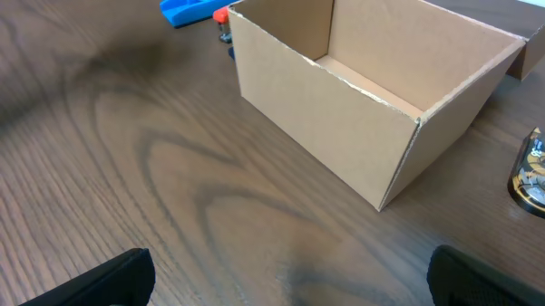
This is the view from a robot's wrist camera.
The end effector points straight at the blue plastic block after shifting 5.9 inches to the left and 3.5 inches up.
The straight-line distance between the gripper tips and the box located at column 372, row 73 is 10.8 inches.
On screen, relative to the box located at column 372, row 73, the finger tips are lower.
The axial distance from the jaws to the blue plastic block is 15.4 inches.
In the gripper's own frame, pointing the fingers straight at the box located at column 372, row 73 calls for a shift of 3.5 inches to the right and 1.0 inches up.
